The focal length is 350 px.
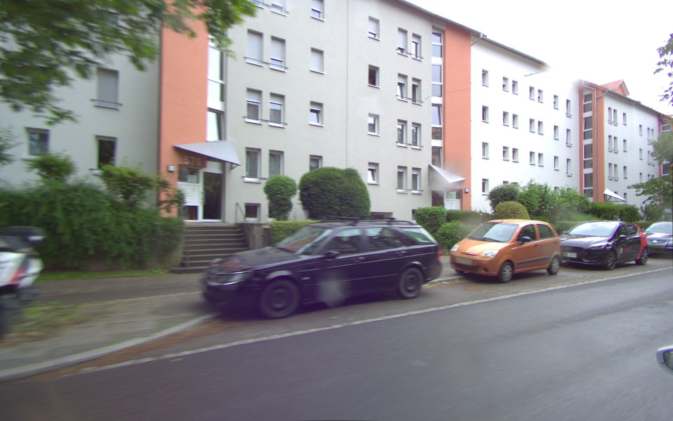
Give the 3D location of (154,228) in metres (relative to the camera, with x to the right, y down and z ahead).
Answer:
(-5.49, 0.45, 10.23)

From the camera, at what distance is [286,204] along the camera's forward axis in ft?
45.1

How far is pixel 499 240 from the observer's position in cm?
869

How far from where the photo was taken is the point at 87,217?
952 cm

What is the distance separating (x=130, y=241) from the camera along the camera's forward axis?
32.6 feet

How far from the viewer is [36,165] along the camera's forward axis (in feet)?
35.4

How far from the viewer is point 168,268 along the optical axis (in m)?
10.2

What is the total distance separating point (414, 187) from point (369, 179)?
352 cm

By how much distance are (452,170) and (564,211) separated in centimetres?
907

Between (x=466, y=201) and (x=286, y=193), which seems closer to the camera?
(x=286, y=193)

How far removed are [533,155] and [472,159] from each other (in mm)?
7958

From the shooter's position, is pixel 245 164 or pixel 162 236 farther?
pixel 245 164

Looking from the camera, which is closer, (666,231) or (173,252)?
(173,252)

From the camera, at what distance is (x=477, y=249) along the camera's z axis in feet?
28.0

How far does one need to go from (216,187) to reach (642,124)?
49569mm

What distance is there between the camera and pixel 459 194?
2233 centimetres

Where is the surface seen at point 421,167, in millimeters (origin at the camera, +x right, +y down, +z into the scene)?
(5167, -2716, 21507)

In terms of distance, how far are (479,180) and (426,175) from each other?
6513mm

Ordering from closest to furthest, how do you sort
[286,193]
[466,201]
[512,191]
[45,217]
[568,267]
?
1. [45,217]
2. [568,267]
3. [286,193]
4. [512,191]
5. [466,201]

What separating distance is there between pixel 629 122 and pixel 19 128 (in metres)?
49.6

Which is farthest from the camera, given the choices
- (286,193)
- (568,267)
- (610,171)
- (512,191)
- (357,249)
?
(610,171)

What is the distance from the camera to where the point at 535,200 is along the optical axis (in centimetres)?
2274

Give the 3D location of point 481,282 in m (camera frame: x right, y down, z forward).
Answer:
(3.44, 1.60, 8.30)
